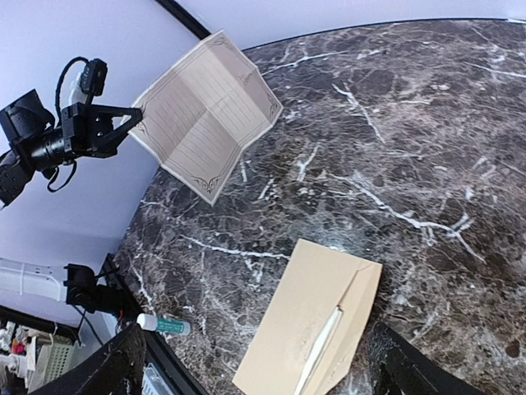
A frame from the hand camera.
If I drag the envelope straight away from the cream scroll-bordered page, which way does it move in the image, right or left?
right
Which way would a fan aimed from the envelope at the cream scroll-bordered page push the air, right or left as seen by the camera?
left
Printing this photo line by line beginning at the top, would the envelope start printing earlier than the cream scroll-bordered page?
no
